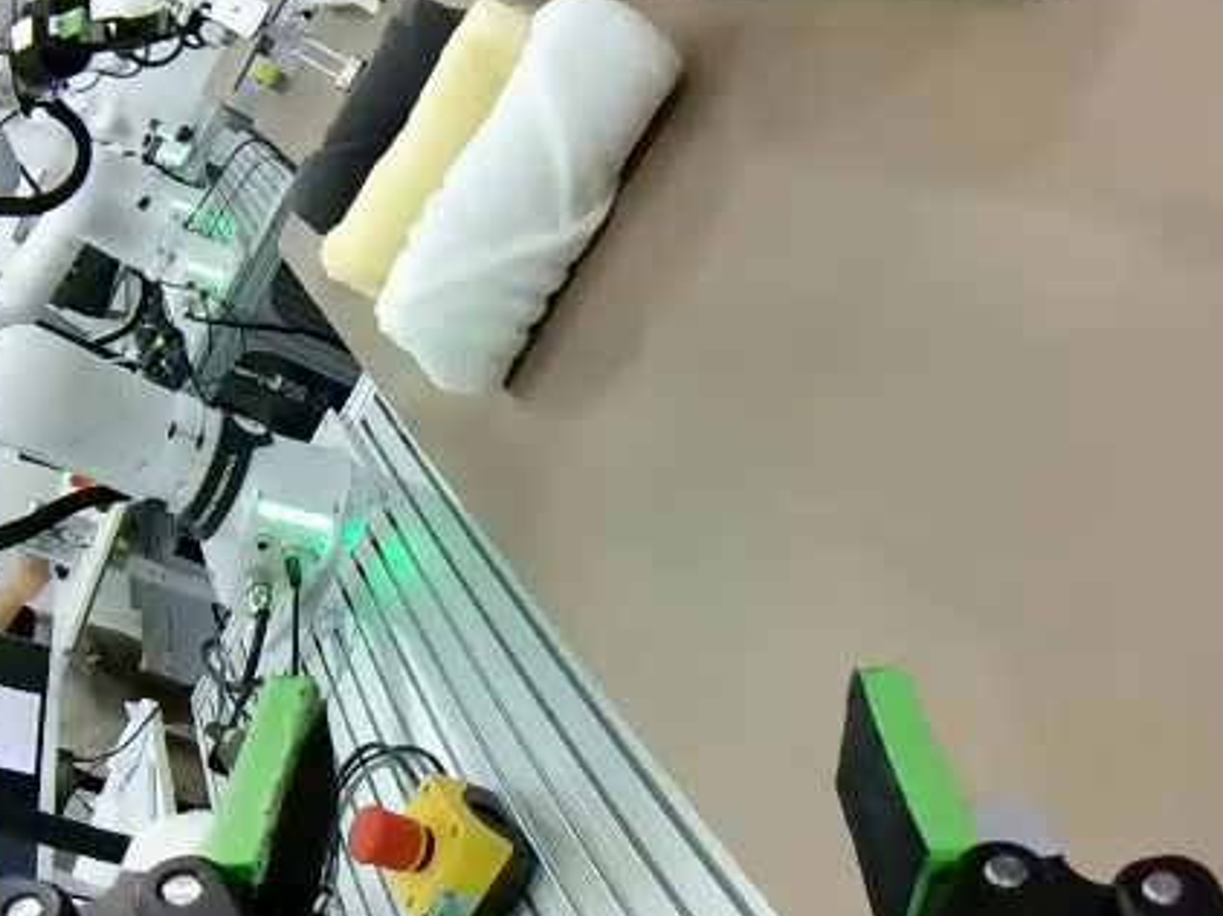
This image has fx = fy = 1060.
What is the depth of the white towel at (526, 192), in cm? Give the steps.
Actual size ≈ 20.8 cm
Opposite edges: (424, 370), (631, 10)
Size in pixels = √((631 − 424)² + (370 − 10)²) = 415 px
Distance from the camera = focal length × actual size ÷ size in pixels = 1060 × 20.8 ÷ 415 = 53.1 cm
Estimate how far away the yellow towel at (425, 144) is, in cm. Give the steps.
Actual size ≈ 20.7 cm
Opposite edges: (341, 283), (510, 6)
Size in pixels = √((510 − 341)² + (283 − 6)²) = 324 px
Distance from the camera = focal length × actual size ÷ size in pixels = 1060 × 20.7 ÷ 324 = 67.7 cm
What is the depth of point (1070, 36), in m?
0.342
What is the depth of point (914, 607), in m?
0.312
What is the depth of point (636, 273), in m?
0.506
